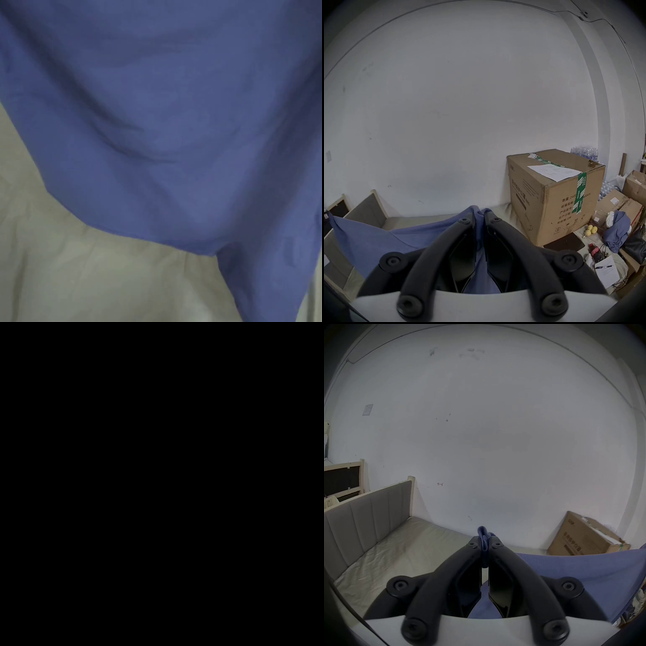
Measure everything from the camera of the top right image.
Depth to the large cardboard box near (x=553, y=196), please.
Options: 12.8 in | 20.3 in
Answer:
20.3 in
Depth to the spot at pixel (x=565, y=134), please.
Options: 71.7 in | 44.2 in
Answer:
44.2 in
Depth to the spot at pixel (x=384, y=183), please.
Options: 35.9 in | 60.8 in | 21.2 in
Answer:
35.9 in
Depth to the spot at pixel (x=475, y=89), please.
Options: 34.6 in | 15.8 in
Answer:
34.6 in
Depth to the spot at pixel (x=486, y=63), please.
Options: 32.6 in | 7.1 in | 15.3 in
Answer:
32.6 in
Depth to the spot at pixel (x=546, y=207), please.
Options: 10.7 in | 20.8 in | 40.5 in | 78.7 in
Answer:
20.8 in
